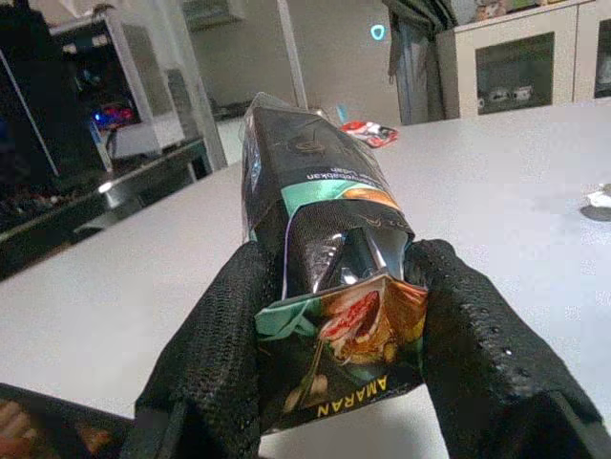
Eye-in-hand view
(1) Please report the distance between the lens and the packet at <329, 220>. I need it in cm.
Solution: about 8.7 cm
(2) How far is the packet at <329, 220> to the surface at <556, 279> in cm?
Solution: about 18.4 cm
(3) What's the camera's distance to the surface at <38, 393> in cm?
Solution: about 21.3 cm
